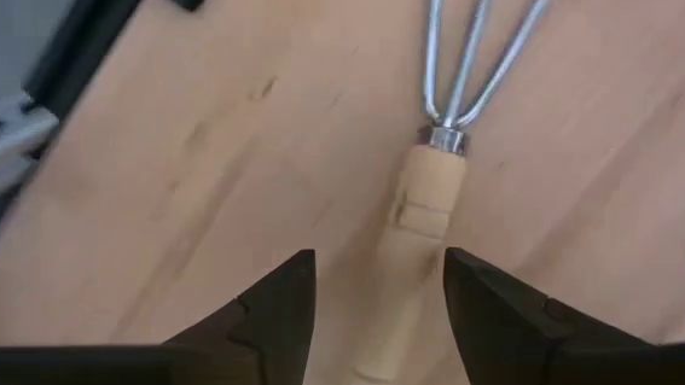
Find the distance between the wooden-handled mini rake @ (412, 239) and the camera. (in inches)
4.7 inches.

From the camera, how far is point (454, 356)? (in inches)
4.9 inches.

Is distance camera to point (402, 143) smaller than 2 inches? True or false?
False.

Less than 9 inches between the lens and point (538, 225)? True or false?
True.

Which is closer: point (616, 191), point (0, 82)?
Point (616, 191).

